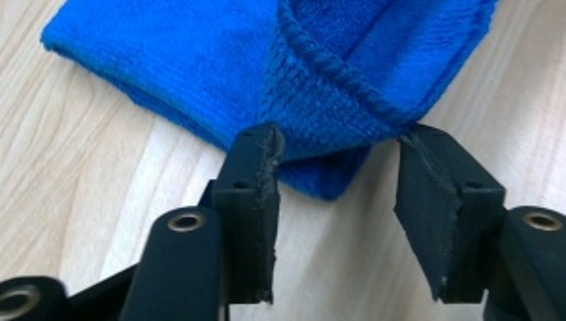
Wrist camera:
### Range to point (219, 80)?
Around 13.9 cm

### If I'm looking through this camera, how far away is point (19, 25)?
Around 20.0 cm

### Point (125, 308) — depth?
Around 5.6 cm

### How far do you reckon point (219, 80) is from point (519, 187)?
Around 9.9 cm

### the depth at point (208, 14)?
Around 15.3 cm

### Which is closest to the camera between point (561, 233) and point (519, 187)?
Point (561, 233)

### How far is point (100, 242) from me, looking through this camera?
Around 14.3 cm

